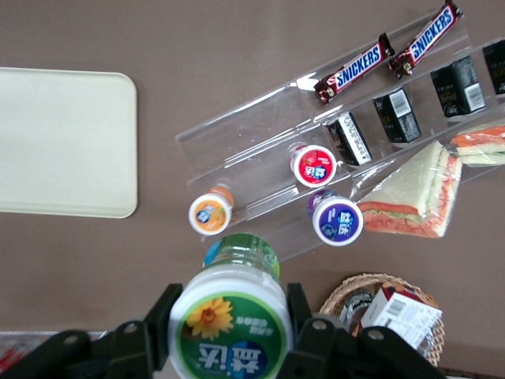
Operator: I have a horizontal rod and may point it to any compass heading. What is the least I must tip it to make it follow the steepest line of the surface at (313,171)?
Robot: ~5°
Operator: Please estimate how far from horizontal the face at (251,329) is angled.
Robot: ~4°
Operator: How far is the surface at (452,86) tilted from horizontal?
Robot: ~84°
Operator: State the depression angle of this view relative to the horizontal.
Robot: ~81°
